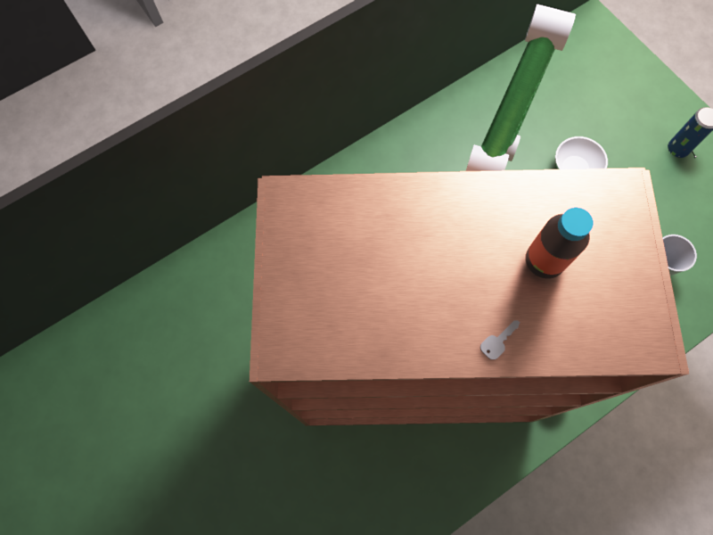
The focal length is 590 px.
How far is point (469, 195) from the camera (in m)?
0.693
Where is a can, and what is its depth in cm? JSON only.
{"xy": [692, 133], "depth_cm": 131.1}
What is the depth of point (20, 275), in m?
1.081
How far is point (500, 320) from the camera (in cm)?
64.4
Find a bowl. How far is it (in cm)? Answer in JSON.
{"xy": [580, 154], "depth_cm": 139.7}
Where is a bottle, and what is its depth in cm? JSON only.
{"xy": [560, 242], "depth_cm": 58.2}
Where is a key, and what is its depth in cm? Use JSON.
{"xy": [497, 341], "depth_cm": 63.3}
